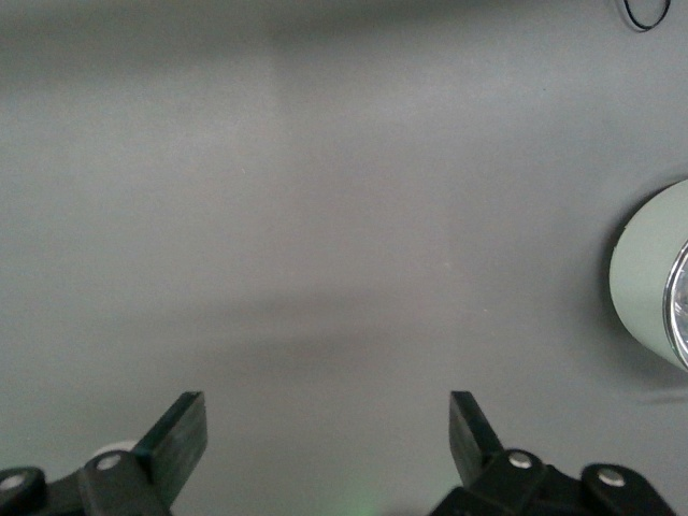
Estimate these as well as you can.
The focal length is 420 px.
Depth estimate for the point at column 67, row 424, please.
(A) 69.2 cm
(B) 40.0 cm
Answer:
A
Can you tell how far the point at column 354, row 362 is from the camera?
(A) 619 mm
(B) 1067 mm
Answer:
A
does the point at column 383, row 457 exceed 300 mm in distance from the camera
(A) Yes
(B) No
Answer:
A
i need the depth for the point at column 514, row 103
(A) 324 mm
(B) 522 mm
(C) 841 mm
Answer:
B
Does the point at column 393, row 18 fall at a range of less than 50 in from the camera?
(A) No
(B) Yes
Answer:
B
